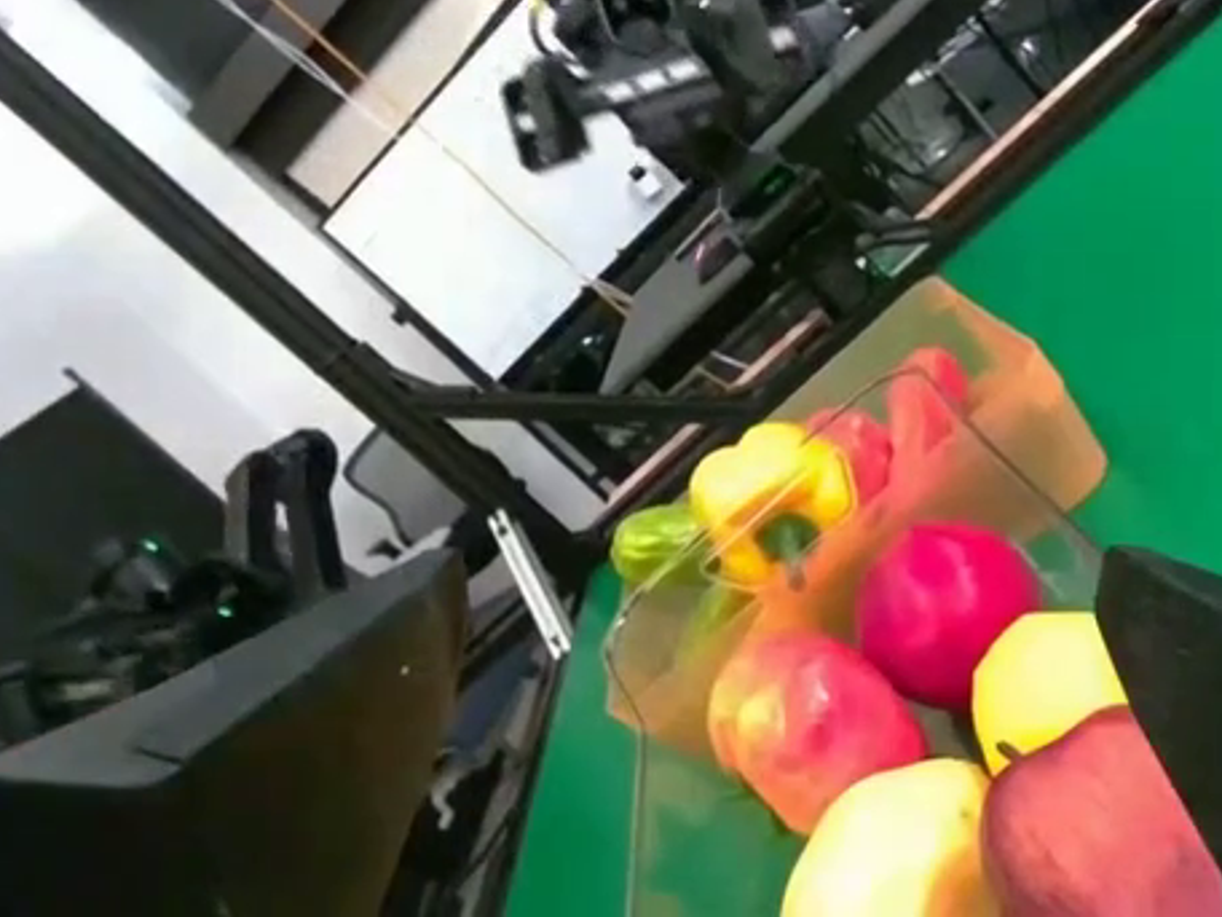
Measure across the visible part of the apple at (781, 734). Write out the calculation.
Actual size ≈ 6.2 cm
Endpoints: (727, 770), (876, 674)
Size in the image = √((876 - 727)² + (770 - 674)²) = 177 px
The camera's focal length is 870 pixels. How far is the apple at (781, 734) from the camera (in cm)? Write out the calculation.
Depth = focal length · actual size / size in the image = 870 · 6.2 / 177 = 30.5 cm
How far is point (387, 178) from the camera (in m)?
3.288
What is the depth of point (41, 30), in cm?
324.1
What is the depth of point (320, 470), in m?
1.156
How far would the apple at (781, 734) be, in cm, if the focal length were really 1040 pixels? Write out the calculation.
Depth = focal length · actual size / size in the image = 1040 · 6.2 / 177 = 36.4 cm
